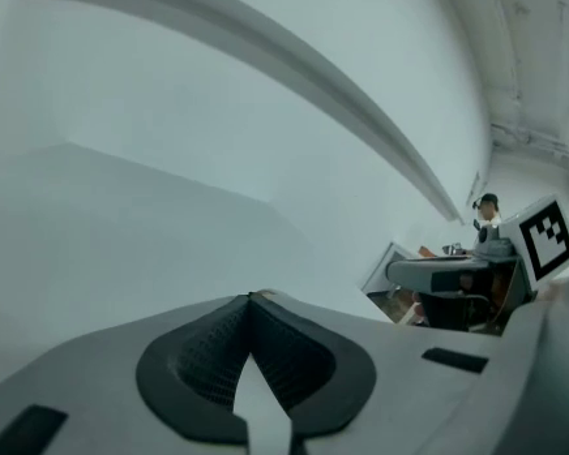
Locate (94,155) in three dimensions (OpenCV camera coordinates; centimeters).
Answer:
(-71.1, -25.2, 49.8)

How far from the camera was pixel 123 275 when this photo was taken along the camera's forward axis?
24.0 cm

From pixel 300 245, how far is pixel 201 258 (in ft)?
1.407

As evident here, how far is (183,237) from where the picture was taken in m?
0.419

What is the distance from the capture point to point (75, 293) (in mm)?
165

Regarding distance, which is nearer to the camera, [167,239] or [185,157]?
[167,239]

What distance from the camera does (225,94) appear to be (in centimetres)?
70.9

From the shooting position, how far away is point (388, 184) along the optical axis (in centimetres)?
160.1

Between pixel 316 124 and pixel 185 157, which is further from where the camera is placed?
pixel 316 124

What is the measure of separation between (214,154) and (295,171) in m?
0.467

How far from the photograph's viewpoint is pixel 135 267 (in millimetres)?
266

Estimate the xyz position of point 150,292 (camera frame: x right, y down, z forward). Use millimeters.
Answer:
(-193, 105, 250)

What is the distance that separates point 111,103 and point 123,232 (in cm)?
65.2

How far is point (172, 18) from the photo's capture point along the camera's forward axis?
43.5 cm

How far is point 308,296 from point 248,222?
35.5cm

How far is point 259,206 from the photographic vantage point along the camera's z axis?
96.7 cm

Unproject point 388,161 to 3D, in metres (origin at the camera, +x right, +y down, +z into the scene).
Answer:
(0.832, -0.494, 1.458)

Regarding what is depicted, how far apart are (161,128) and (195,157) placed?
0.655 ft

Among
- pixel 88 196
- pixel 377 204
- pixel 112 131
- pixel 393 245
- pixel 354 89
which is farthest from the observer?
pixel 393 245

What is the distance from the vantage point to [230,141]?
83.1cm

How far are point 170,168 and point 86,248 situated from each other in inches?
25.34

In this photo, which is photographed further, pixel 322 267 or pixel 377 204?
pixel 377 204

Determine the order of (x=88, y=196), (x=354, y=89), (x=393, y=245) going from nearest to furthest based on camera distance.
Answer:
(x=88, y=196)
(x=354, y=89)
(x=393, y=245)
